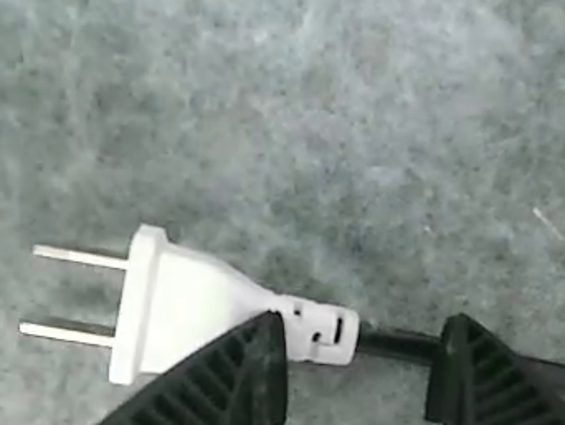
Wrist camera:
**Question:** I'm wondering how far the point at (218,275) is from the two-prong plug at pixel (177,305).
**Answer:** 0.8cm

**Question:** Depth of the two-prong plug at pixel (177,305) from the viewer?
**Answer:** 11.9cm

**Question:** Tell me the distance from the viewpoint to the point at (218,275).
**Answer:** 11.8cm

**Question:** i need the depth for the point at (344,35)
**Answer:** 12.6cm

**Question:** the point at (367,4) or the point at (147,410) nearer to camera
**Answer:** the point at (147,410)

